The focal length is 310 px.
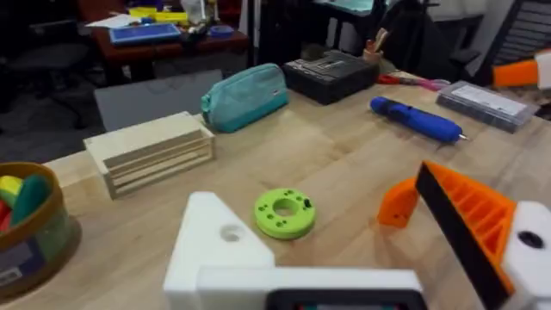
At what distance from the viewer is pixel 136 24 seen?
1.538 m

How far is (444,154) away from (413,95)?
0.937 ft

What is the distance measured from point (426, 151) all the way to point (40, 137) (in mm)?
2455

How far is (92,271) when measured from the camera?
0.379 metres

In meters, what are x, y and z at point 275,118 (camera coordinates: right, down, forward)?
(0.007, -0.091, 0.714)

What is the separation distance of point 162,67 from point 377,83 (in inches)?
42.95

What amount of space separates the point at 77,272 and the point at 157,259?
0.092m

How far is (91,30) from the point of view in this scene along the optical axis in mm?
1534

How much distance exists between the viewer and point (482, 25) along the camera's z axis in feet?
6.384

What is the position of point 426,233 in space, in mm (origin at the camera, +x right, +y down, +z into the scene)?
(221, 109, 452)

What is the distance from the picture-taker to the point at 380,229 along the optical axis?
455 millimetres

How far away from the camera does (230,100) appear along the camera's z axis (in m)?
0.636

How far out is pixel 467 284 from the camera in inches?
15.24

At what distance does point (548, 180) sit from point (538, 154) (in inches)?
3.65

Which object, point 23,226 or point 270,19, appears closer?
point 23,226

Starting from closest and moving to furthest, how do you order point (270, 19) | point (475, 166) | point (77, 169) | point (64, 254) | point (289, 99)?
point (64, 254) < point (77, 169) < point (475, 166) < point (289, 99) < point (270, 19)

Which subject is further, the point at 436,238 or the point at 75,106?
the point at 75,106

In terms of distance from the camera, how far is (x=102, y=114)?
4.499ft

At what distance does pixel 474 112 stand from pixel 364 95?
26.1cm

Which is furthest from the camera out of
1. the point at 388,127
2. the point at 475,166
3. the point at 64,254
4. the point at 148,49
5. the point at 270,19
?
the point at 270,19

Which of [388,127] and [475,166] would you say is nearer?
[475,166]

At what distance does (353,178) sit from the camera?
1.799 ft

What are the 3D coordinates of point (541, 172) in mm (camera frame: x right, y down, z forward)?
(505, 27, 589)
